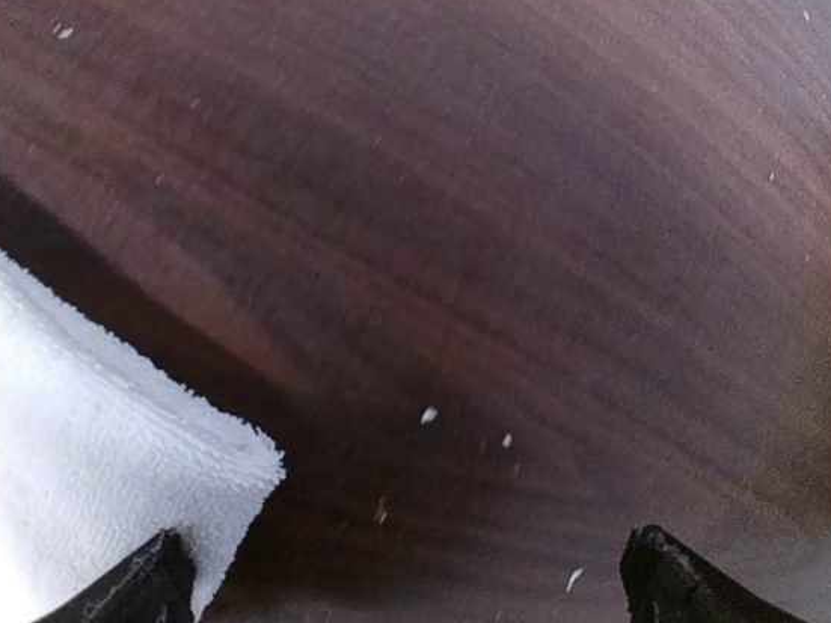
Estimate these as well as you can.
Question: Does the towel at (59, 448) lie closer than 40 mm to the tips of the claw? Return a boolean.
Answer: false

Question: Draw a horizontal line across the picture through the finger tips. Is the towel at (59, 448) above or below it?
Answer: above

